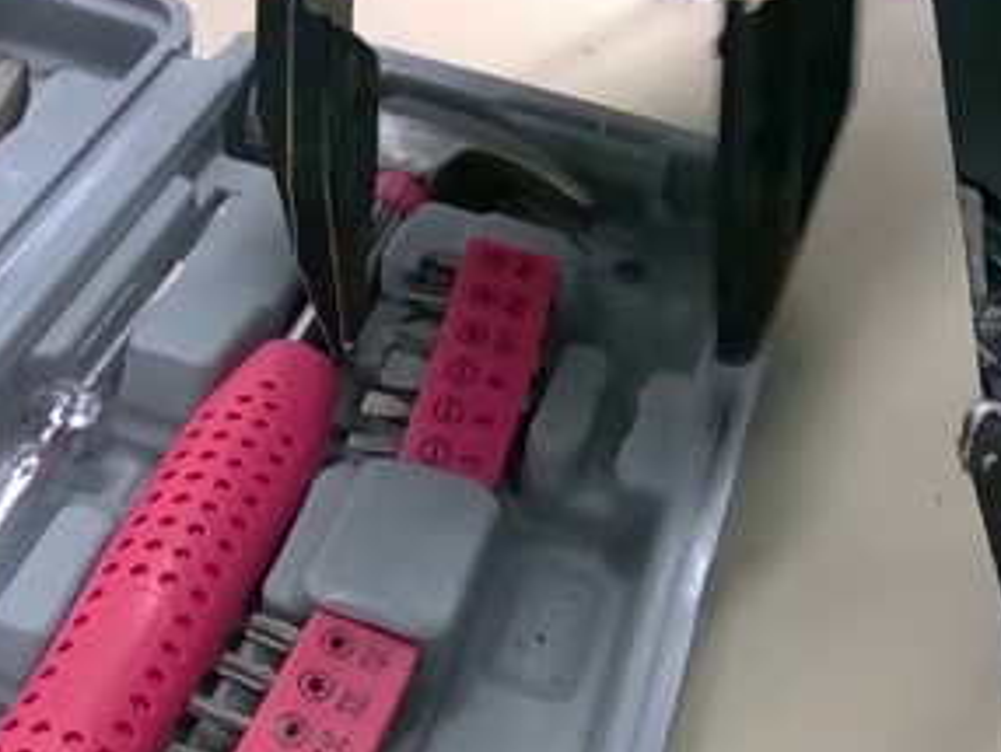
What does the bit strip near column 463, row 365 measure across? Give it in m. 0.017
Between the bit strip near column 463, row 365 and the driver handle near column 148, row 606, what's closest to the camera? driver handle
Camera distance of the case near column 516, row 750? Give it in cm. 18.8
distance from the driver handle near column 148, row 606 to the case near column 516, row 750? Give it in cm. 5.4
